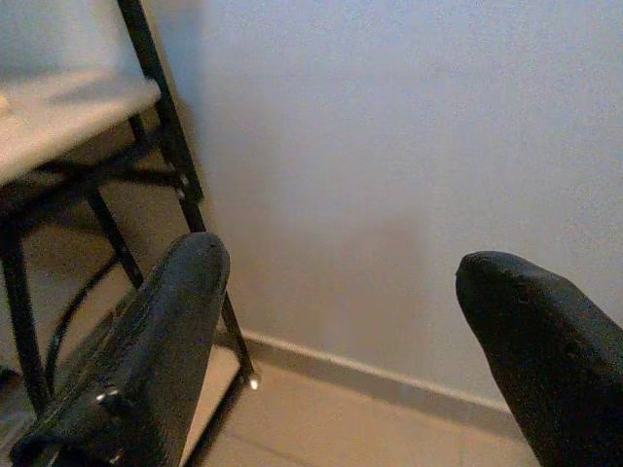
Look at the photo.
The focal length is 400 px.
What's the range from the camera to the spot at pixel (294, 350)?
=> The camera is 0.873 m from the spot at pixel (294, 350).
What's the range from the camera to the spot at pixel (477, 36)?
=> The camera is 0.378 m from the spot at pixel (477, 36).
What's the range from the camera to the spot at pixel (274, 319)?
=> The camera is 0.843 m from the spot at pixel (274, 319).
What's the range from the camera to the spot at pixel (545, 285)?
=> The camera is 0.075 m from the spot at pixel (545, 285).
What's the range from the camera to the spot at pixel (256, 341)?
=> The camera is 0.899 m from the spot at pixel (256, 341).
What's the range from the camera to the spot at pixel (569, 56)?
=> The camera is 0.362 m from the spot at pixel (569, 56).
